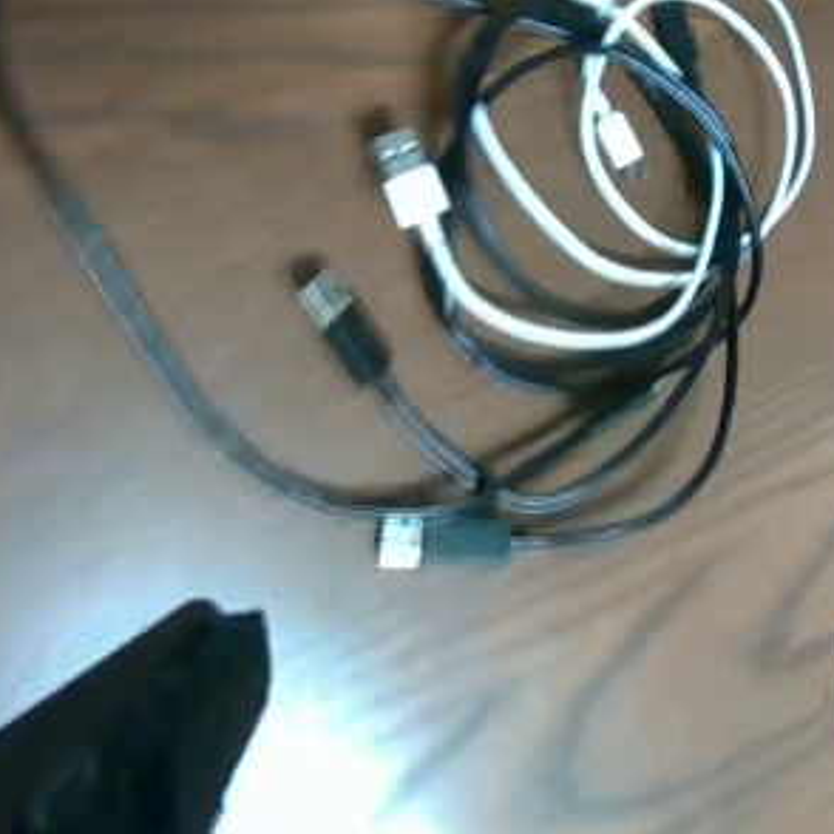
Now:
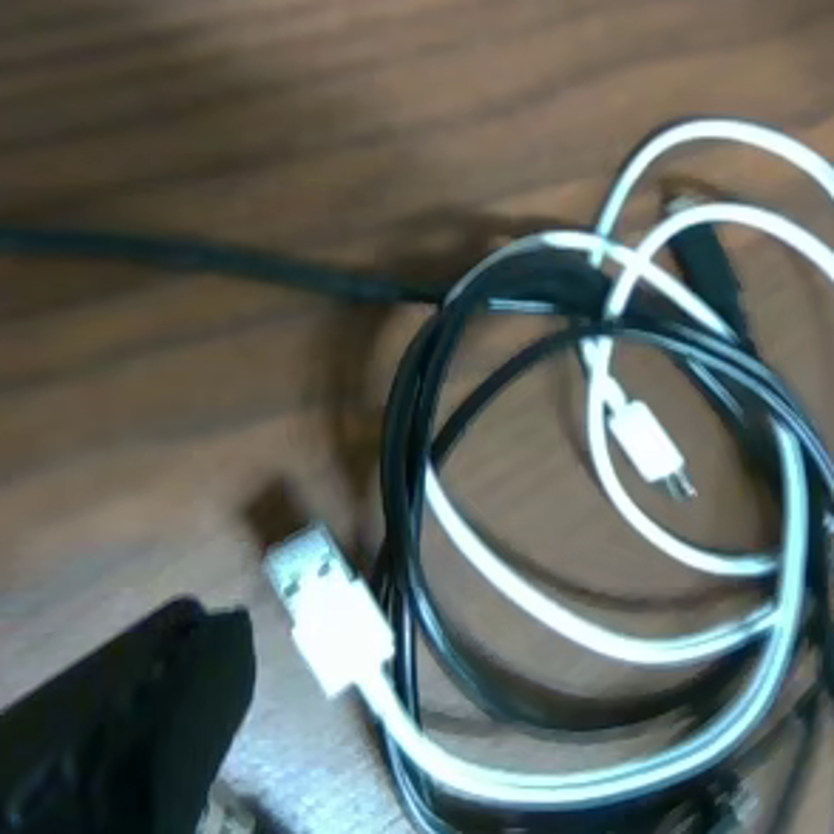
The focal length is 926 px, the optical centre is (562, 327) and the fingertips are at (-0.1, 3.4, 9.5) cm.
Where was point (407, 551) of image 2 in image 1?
[463, 153]
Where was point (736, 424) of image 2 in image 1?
[685, 150]
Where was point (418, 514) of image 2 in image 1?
[471, 136]
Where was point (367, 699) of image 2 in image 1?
[424, 236]
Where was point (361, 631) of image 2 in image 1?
[428, 192]
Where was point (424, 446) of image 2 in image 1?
[477, 92]
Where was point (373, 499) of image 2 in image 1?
[443, 126]
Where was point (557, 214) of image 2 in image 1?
out of view
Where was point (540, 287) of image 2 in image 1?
[558, 16]
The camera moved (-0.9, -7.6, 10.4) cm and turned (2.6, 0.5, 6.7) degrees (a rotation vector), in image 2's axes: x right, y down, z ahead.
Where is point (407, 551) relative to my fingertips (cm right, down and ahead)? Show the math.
Match in image 1: (463, 153)
Lens distortion: small
Without the rotation = (463, 153) rotated by (-2.6, -0.5, -6.7) degrees = (439, 209)
Shift in y = 209 - 551 = -342 px
Pixels from centre = 209 - 327 = -118 px
Depth = (focal length * move down - pixels from centre * move ahead) / shift = (926 * (-7.6) - (-118) * 10.4) / (-342) = (-7037.6 - (-1227.2)) / (-342) = -5810.4 / (-342) = 17.0 cm
Right of the camera = (x - centre x) * depth / focal length = (407 - 562) * 17.0 / 926 = -2.8 cm
Down from the camera = (y - centre y) * depth / focal length = (551 - 327) * 17.0 / 926 = 4.1 cm
From the fingertips = (right, down, depth) - fingertips = (-2.8, 4.1, 17.0) - (-0.1, 3.4, 9.5) = (-2.7, 0.7, 7.5) cm
Between the fingers? no
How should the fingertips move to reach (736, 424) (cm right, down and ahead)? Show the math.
Match in image 1: (685, 150)
Lens distortion: small
Without the rotation = (685, 150) rotated by (-2.6, -0.5, -6.7) degrees = (657, 181)
Shift in y = 181 - 424 = -243 px
Pixels from centre = 181 - 327 = -146 px
Depth = (focal length * move down - pixels from centre * move ahead) / shift = (926 * (-7.6) - (-146) * 10.4) / (-243) = (-7037.6 - (-1518.4)) / (-243) = -5519.2 / (-243) = 22.7 cm
Right of the camera = (x - centre x) * depth / focal length = (736 - 562) * 22.7 / 926 = 4.3 cm
Down from the camera = (y - centre y) * depth / focal length = (424 - 327) * 22.7 / 926 = 2.4 cm
From the fingertips = (right, down, depth) - fingertips = (4.3, 2.4, 22.7) - (-0.1, 3.4, 9.5) = (4.4, -1.0, 13.2) cm
Between the fingers? no
